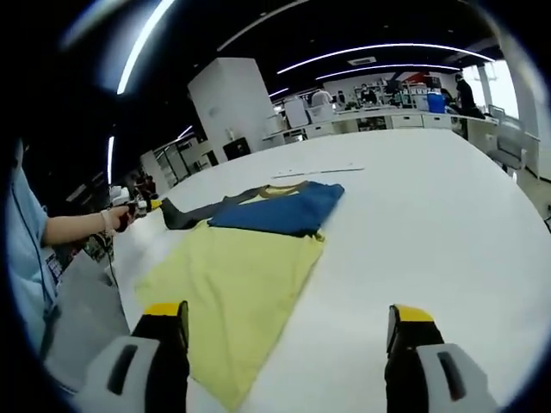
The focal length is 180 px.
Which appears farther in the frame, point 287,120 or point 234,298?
point 287,120

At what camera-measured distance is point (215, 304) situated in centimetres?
20.3

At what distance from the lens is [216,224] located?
1.296 feet

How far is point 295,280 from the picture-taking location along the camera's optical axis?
0.654ft

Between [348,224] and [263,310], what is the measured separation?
0.166 meters

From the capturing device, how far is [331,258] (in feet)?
0.707

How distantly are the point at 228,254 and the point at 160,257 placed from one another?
24.1cm

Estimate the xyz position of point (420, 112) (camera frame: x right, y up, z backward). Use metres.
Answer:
(1.588, 1.278, -1.407)

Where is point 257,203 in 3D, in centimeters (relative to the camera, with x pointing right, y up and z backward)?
(-6.4, 3.9, -41.4)

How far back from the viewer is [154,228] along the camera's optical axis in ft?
2.033

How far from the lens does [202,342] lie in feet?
0.518

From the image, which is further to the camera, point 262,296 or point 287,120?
point 287,120

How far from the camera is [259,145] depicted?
9.291 ft

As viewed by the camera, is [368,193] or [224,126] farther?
[224,126]

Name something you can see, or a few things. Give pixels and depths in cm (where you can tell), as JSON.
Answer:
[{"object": "tabletop", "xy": [430, 224], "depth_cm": 19.0}, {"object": "dark sleeve", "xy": [185, 215]}, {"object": "garment", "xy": [237, 275], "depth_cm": 23.7}]

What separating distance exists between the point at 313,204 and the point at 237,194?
1.049 feet

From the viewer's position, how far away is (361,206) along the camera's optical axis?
11.12 inches

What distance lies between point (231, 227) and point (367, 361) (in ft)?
1.093
